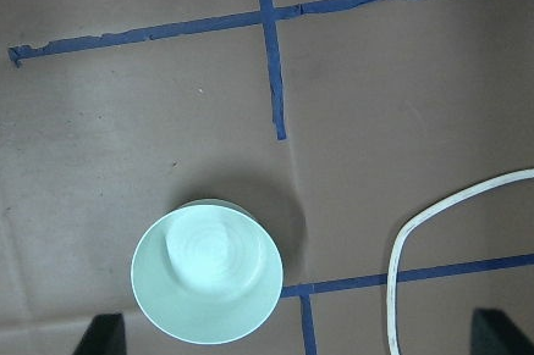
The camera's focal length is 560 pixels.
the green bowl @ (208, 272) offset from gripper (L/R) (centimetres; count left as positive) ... 5.2
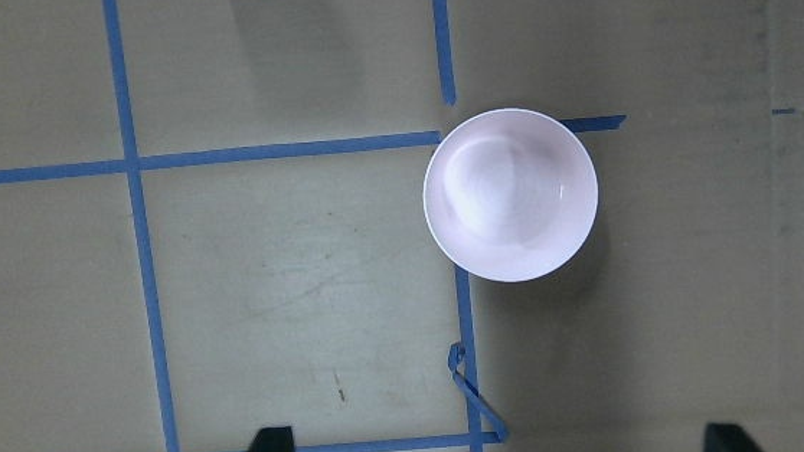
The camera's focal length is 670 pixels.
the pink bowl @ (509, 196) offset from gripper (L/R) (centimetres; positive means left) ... -3.1
